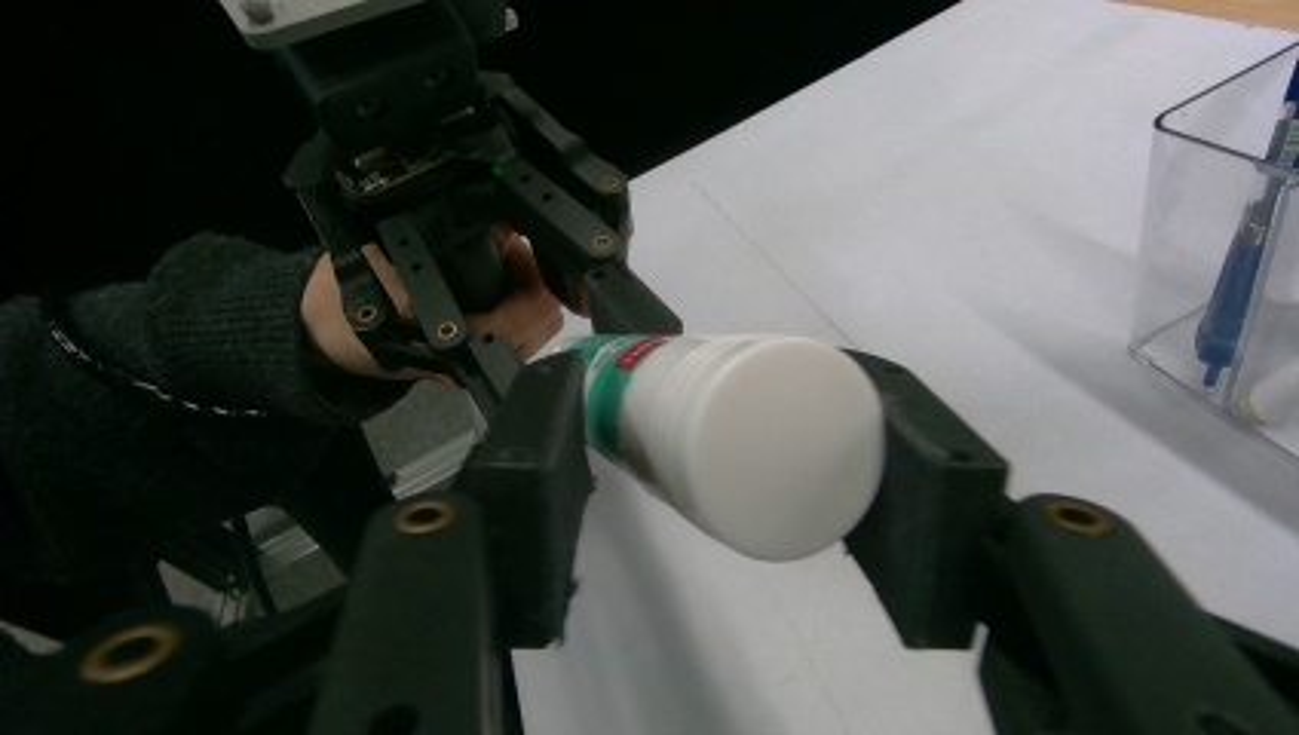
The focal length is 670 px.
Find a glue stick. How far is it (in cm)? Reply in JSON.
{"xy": [736, 418], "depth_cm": 7.4}
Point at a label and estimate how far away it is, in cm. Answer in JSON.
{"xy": [614, 353], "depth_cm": 11.3}
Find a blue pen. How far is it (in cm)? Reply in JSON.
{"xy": [1220, 329], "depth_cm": 21.5}
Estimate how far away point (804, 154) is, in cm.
45.5
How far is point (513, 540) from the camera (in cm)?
7.4
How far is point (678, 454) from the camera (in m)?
0.08
